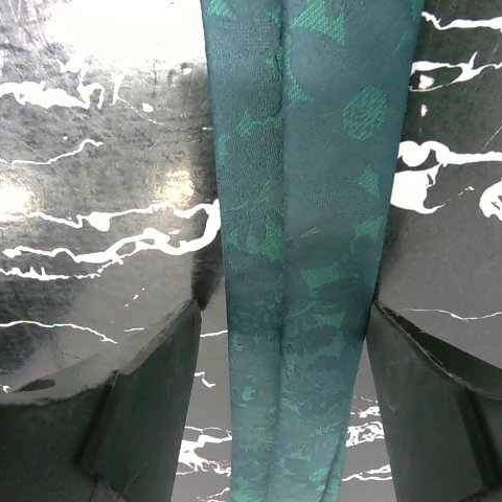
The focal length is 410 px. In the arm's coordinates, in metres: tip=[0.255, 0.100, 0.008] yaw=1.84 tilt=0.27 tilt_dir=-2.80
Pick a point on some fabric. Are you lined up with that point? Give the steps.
Fabric: pixel (309, 73)
Going straight down, the gripper lands at: (281, 308)
Offset right in the image ≈ 0.008 m
Offset up in the image ≈ 0.082 m
Image right, in the arm's axes = (cos(yaw), sin(yaw)) = (cos(1.84), sin(1.84)) = (-0.266, 0.964)
Image up, in the arm's axes = (-sin(yaw), cos(yaw)) = (-0.964, -0.266)
Move = offset right × image right + offset up × image up = 0.008 × (-0.266, 0.964) + 0.082 × (-0.964, -0.266) = (-0.081, -0.014) m
New position = tip + move = (0.255, 0.100) + (-0.081, -0.014) = (0.174, 0.086) m
Length of the move = √((-0.081)² + (-0.014)²) = 0.082 m
Lined up (within 0.02 m)? 0.082 ≥ 0.02, so no
